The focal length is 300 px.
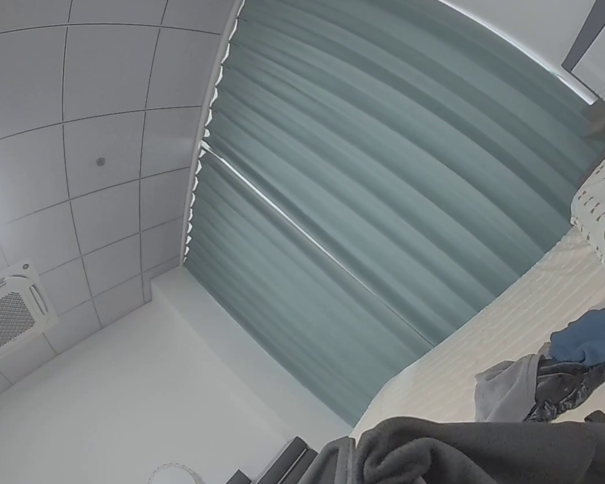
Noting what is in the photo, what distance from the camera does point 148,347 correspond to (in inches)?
122.22

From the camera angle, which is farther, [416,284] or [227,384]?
[227,384]

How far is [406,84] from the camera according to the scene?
4.819 feet

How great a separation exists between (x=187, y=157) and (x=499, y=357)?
2780 mm

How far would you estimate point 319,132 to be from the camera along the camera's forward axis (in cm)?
189.5

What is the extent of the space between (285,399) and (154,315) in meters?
1.882

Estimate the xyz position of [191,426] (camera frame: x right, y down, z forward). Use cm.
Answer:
(-120.9, 182.4, 263.2)

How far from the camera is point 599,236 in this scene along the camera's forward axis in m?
0.520

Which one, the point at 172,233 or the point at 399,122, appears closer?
the point at 399,122

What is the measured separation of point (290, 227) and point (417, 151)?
111.6 centimetres

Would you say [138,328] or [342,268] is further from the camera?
[138,328]

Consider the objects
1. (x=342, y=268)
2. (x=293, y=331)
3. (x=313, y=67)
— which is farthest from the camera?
(x=293, y=331)

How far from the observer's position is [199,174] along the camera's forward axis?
2.817 metres

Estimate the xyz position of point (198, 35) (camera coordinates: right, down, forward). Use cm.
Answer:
(-78.0, -148.4, 191.0)

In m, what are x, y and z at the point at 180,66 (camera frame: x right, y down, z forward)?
(-0.908, -1.284, 1.998)

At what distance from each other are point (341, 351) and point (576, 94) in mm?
2427

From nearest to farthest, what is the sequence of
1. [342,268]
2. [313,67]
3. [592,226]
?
1. [592,226]
2. [313,67]
3. [342,268]

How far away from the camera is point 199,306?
330.0 cm

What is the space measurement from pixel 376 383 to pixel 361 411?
20.60 inches

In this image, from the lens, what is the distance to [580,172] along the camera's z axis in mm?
1042

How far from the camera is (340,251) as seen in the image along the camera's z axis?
209.2cm

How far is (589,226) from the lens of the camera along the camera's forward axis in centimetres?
62.9

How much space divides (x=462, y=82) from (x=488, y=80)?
128 mm
